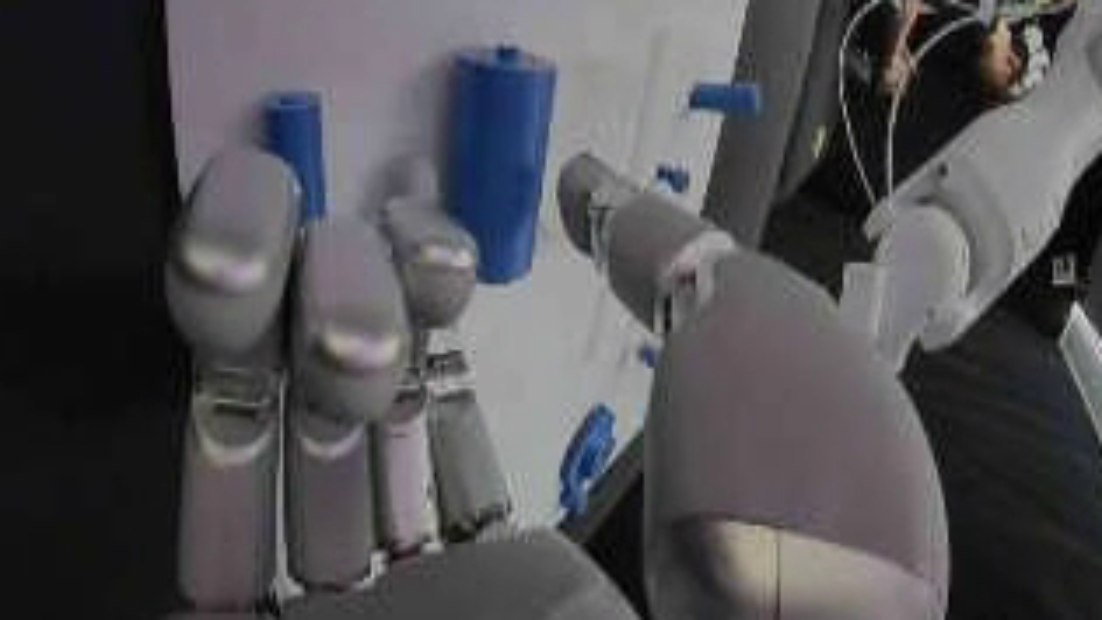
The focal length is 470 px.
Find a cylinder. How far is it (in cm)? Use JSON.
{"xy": [498, 96], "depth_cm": 13.8}
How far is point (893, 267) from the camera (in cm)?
32.8
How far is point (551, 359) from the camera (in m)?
0.270
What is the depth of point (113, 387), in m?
0.100
